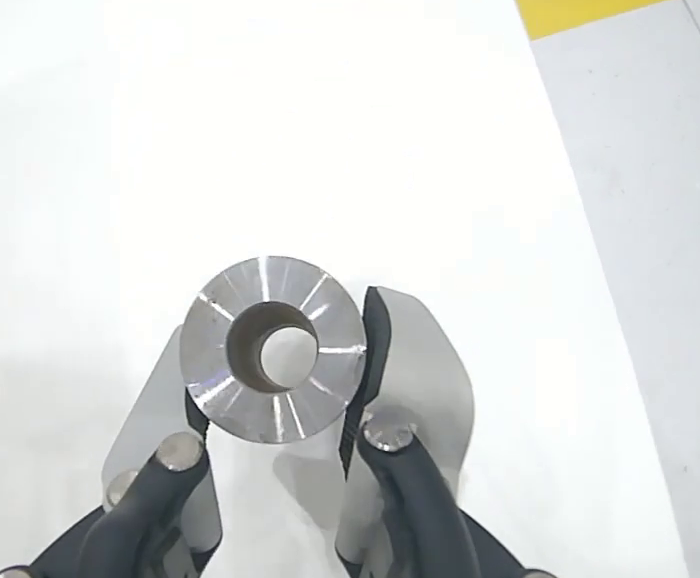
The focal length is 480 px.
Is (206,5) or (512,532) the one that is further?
(206,5)

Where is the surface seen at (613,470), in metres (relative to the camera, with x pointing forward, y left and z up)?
(0.149, -0.078, -0.056)

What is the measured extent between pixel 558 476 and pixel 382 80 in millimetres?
148

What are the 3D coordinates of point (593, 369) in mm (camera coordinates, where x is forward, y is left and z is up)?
(156, -75, -27)

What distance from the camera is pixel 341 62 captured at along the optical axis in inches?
7.43

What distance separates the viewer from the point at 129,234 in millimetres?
188

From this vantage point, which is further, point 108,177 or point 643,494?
point 108,177

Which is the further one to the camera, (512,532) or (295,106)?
(295,106)

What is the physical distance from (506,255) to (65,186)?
17.8cm

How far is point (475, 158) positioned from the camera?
174 mm

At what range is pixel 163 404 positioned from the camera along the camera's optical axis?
0.314ft

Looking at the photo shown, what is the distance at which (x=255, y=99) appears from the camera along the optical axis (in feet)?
0.627

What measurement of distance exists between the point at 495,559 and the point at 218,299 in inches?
2.67

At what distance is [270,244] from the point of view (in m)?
0.178

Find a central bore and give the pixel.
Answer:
[272, 349]

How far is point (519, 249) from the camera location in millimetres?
166

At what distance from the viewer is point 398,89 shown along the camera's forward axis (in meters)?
0.183

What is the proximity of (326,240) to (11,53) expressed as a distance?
183 mm
